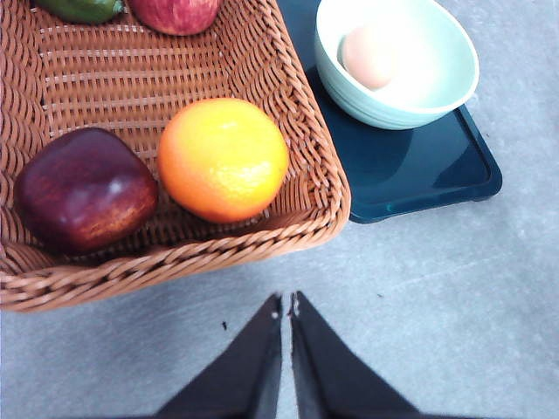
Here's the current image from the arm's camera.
Question: hey, quick one: if someone slid the basket at column 117, row 76 over to the apple at column 84, row 192, would it be getting closer to the camera or farther from it?
Answer: closer

Question: Regarding the picture, is the basket at column 117, row 76 down or up from the apple at column 84, row 192?
Answer: up

Question: Is the apple at column 84, row 192 broader than 40 millimetres?
Answer: Yes

Question: Camera stays still; the basket at column 117, row 76 moves. Right or left to be horizontally centred?
Answer: right

